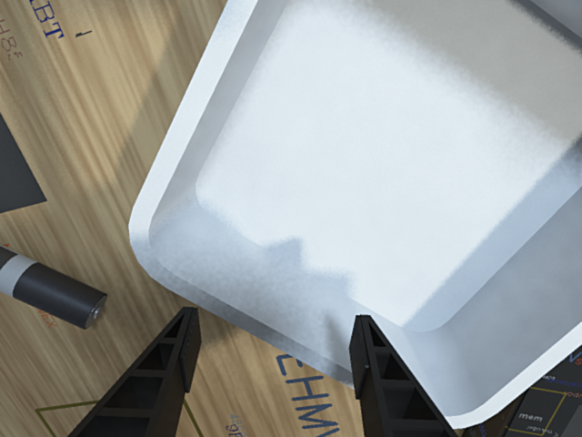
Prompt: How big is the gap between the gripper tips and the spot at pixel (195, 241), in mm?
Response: 47mm.

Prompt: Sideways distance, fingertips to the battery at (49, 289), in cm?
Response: 10.3cm to the left.

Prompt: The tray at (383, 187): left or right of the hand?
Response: Right.

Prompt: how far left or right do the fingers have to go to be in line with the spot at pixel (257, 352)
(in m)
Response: 0.013m to the left.

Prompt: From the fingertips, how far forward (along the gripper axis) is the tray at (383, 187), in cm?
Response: 5.3cm.

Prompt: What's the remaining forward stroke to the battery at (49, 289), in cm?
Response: 4.4cm.

